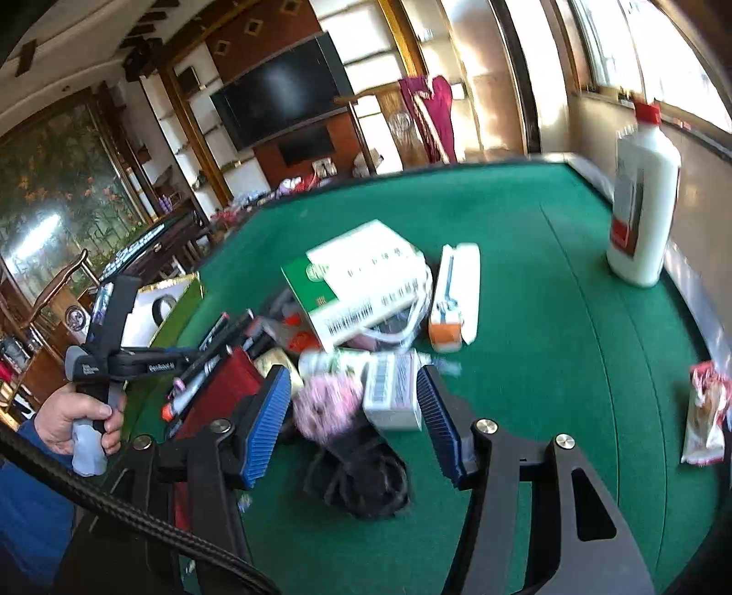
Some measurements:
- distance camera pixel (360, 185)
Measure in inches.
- Somewhere near 25.2in.
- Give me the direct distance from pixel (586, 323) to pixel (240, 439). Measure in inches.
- Best guess: 11.1in.
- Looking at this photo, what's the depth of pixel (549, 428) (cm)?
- The depth is 15.1cm.
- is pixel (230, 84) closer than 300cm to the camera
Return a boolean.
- True
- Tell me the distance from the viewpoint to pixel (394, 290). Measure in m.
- Pixel (394, 290) sits about 0.209m away.
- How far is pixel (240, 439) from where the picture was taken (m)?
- Maybe 0.070m.
